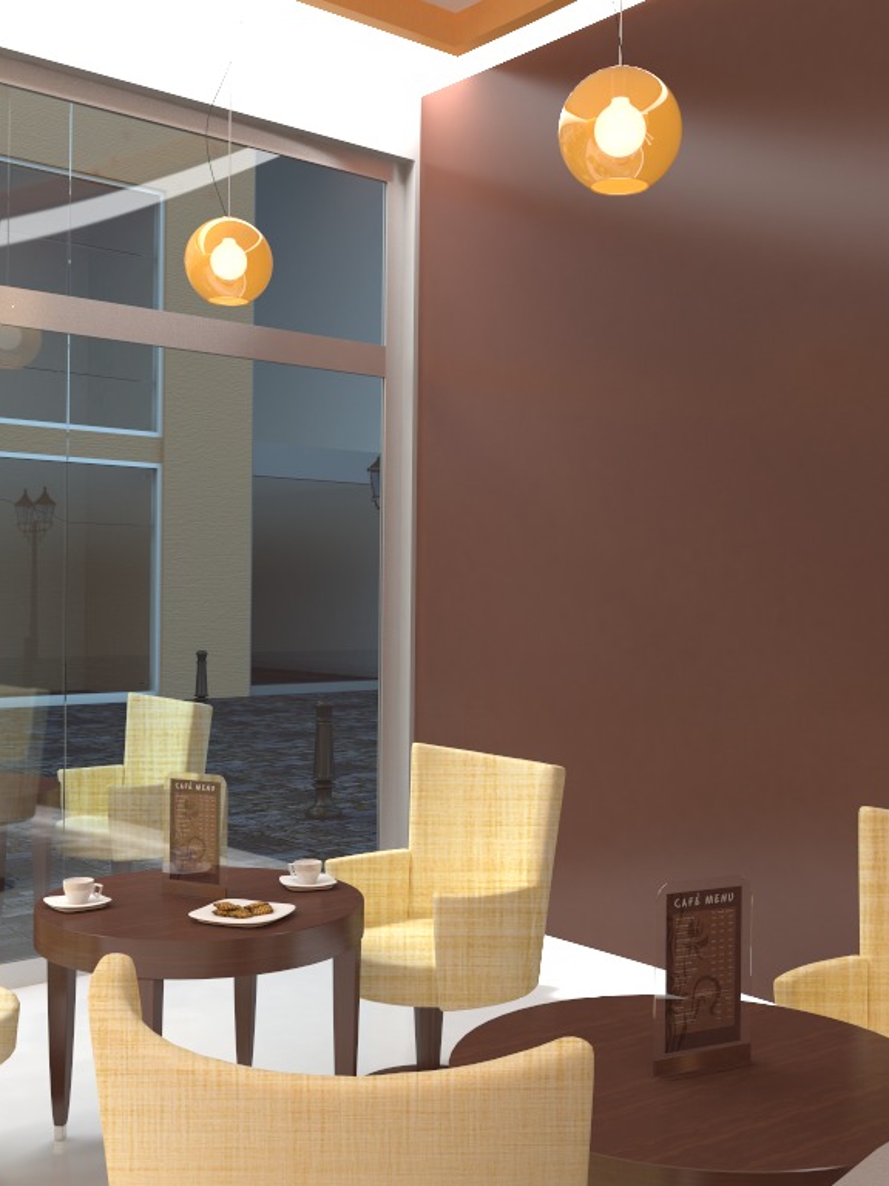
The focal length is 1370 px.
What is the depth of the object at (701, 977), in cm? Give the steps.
Edges: (702, 880), (700, 1071)
Physical size ≈ 33.7 cm
Apparent size = √((702 − 700)² + (1071 − 880)²) = 191 px
Depth = focal length × physical size / apparent size = 1370 × 33.7 / 191 = 241.7 cm
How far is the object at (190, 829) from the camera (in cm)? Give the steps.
Edges: (195, 774), (194, 897)
Physical size ≈ 33.6 cm
Apparent size = √((195 − 194)² + (897 − 774)²) = 123 px
Depth = focal length × physical size / apparent size = 1370 × 33.6 / 123 = 374.2 cm
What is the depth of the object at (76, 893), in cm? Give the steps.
Edges: (45, 904), (110, 897)
Physical size ≈ 17.2 cm
Apparent size = √((110 − 45)² + (904 − 897)²) = 65 px
Depth = focal length × physical size / apparent size = 1370 × 17.2 / 65 = 362.5 cm
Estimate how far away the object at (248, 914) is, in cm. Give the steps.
Edges: (193, 910), (286, 916)
Physical size ≈ 23.8 cm
Apparent size = √((286 − 193)² + (916 − 910)²) = 93 px
Depth = focal length × physical size / apparent size = 1370 × 23.8 / 93 = 350.6 cm
